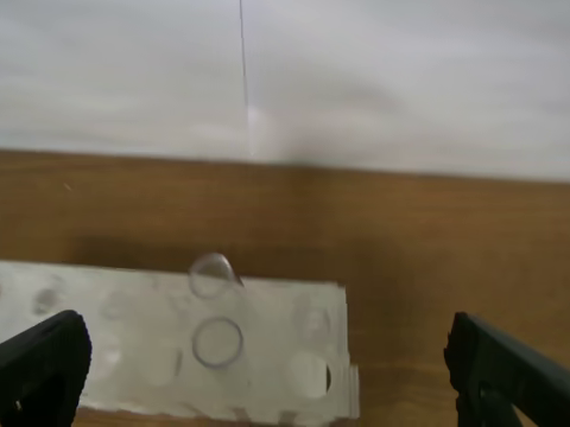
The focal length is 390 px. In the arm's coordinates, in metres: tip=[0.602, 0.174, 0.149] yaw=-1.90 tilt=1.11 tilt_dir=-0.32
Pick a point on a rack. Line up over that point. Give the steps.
Rack: at (145, 344)
Spot straight below the gripper: (269, 392)
Offset right in the picture ≈ -0.052 m
Offset up in the picture ≈ 0.017 m
Picture right, in the arm's axes = (cos(yaw), sin(yaw)) = (cos(-1.90), sin(-1.90)) = (-0.323, -0.946)
Picture up, in the arm's axes = (-sin(yaw), cos(yaw)) = (0.946, -0.323)
Move = offset right · picture right + offset up · picture up = -0.052 · (-0.323, -0.946) + 0.017 · (0.946, -0.323) = (0.033, 0.044) m
Goal = tip + move = (0.602, 0.174) + (0.033, 0.044) = (0.635, 0.218) m
Length of the move = √(0.033² + 0.044²) = 0.055 m
Lined up before the move (within 0.02 m)? 0.055 ≥ 0.02, so no
